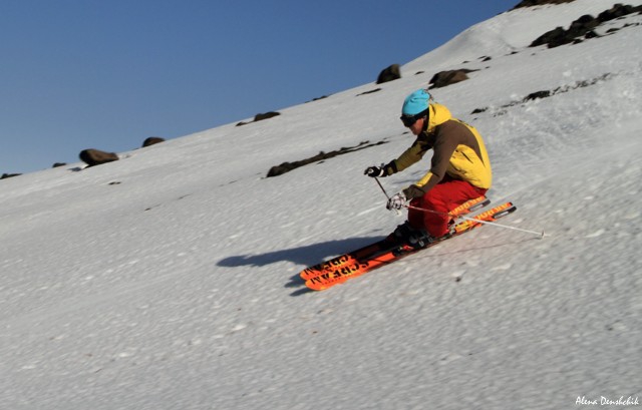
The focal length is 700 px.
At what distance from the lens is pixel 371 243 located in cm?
866

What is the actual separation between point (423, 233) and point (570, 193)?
185 cm

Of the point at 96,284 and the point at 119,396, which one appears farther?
the point at 96,284

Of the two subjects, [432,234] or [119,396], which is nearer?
[119,396]

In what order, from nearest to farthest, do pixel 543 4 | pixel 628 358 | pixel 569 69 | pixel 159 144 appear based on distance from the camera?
1. pixel 628 358
2. pixel 569 69
3. pixel 159 144
4. pixel 543 4

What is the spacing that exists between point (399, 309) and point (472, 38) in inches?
1461

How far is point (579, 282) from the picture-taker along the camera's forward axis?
18.7ft

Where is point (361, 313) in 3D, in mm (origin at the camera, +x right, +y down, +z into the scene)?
(378, 1008, 6504)

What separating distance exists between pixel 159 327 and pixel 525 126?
8228 millimetres

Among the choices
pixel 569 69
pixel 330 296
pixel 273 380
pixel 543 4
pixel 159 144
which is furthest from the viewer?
pixel 543 4

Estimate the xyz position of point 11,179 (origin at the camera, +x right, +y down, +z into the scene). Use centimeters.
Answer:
(-1251, -101, 2827)

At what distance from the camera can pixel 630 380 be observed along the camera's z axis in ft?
12.7

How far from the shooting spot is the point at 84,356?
7.44 meters

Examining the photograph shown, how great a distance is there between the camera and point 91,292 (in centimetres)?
1001

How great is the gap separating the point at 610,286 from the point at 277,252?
195 inches

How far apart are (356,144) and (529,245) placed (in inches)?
454

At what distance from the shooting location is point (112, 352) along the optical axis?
289 inches

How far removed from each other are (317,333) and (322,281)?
1143mm

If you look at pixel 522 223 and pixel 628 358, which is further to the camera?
pixel 522 223

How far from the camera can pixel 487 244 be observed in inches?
283

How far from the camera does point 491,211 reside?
783cm

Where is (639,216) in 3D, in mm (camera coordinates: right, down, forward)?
(3030, 105, 6648)

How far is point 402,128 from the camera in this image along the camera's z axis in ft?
62.7
